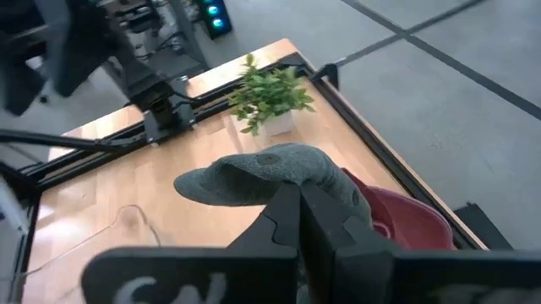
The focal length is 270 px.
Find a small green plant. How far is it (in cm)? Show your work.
Pixel: (269, 95)
Endpoints: (230, 103), (295, 77)
Span in pixels = sqrt((295 - 230)**2 + (103 - 77)**2) = 70 px
Real span ~ 13.8 cm
Distance = focal length * real span / span in pixels = 270 * 13.8 / 70 = 53.2 cm
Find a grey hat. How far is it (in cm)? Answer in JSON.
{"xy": [243, 177], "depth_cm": 11.9}
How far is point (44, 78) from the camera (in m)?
0.233
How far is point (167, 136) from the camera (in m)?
0.658
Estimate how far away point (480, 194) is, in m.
1.242
